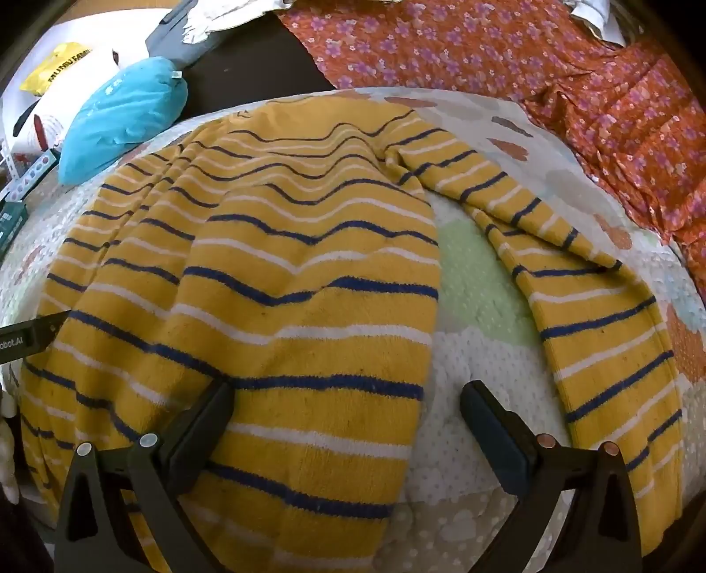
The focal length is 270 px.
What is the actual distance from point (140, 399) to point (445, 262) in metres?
0.175

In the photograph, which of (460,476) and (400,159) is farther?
(400,159)

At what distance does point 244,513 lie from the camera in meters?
0.073

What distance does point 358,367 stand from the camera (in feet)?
0.319

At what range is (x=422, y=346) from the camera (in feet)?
0.338

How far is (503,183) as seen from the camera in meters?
0.185

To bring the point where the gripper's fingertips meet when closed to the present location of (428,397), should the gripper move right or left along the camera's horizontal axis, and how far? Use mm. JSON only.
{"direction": "right", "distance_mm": 33}

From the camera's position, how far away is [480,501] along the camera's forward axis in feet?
0.257

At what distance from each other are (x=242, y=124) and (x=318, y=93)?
0.310 m

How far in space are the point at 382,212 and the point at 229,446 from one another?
14.2 cm

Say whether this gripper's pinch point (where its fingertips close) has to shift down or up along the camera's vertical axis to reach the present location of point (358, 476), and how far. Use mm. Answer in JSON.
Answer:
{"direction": "down", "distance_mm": 22}

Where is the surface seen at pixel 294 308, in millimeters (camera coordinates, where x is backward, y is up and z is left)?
(-124, -3, 25)

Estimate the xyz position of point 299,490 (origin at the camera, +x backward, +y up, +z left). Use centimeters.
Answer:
(-7.4, -6.4, 1.7)

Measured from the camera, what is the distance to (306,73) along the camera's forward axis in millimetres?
412

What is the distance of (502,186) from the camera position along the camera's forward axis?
7.21 inches

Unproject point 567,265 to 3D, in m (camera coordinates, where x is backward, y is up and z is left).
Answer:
(-0.144, 0.026, -0.153)

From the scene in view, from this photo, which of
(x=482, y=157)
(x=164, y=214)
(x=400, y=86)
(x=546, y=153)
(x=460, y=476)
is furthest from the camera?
(x=400, y=86)

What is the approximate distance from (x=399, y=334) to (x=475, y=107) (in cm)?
53.2

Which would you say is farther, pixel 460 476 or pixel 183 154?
pixel 183 154

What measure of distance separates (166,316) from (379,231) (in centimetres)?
12.5

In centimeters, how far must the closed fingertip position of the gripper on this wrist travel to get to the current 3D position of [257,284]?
6.6

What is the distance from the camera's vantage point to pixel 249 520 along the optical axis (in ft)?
0.236

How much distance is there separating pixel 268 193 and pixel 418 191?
4.19 inches

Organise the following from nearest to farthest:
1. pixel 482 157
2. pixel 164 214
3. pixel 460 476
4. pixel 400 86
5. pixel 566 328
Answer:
pixel 460 476, pixel 566 328, pixel 164 214, pixel 482 157, pixel 400 86

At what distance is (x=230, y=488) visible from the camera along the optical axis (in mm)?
81

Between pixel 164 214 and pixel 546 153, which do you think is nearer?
pixel 164 214

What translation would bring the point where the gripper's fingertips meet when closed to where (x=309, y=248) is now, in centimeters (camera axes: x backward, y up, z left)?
(-2.1, 6.7, 2.4)
